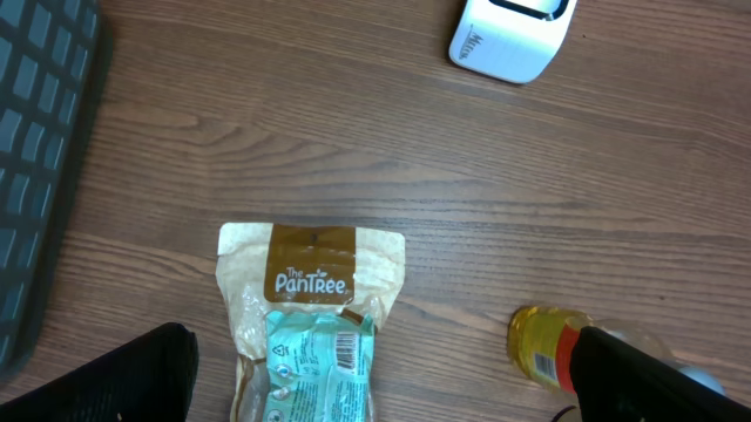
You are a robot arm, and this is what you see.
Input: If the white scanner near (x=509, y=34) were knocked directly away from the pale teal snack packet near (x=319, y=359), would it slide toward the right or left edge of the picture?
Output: right
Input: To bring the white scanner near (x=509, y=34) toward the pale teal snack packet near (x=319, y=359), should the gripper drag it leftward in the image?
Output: yes
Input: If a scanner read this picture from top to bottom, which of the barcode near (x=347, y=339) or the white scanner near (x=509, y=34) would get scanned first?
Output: the white scanner
